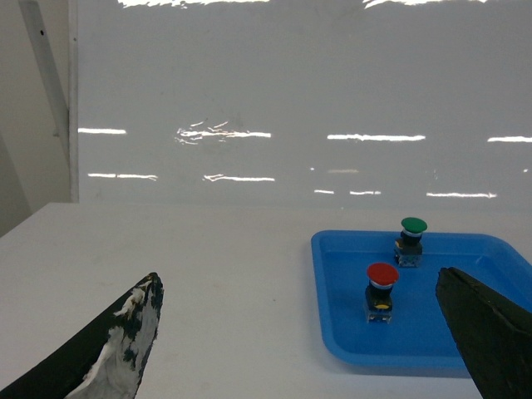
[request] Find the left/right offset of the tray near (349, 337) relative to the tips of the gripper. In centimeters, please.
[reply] From here, 9.0 cm to the right.
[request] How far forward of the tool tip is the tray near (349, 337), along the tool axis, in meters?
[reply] 0.198 m forward.
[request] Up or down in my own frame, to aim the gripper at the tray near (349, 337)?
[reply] Shift down.
